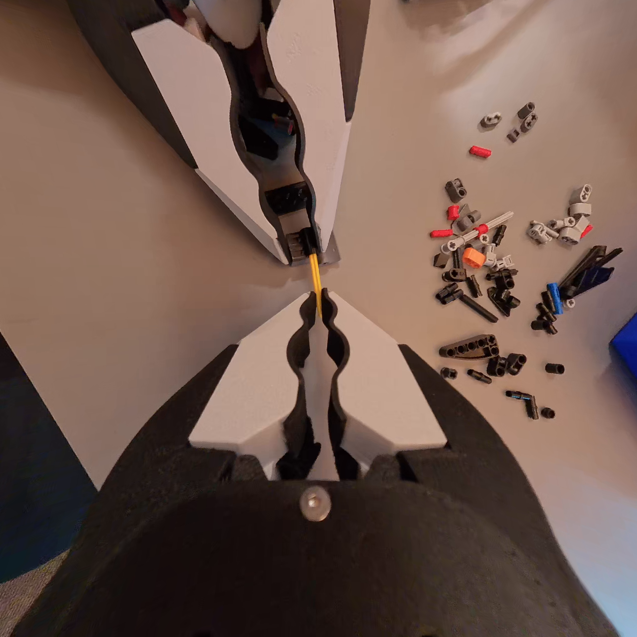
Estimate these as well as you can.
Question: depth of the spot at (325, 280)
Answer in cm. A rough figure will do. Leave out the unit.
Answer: 17

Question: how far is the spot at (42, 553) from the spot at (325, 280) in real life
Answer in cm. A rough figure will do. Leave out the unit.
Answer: 35

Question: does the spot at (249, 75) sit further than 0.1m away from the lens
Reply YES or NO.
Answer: YES

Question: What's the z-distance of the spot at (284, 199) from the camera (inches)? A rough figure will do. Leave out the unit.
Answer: 7

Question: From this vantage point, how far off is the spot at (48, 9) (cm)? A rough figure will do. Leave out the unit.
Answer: 15

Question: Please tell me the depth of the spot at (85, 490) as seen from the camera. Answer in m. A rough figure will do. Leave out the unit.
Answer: 0.24

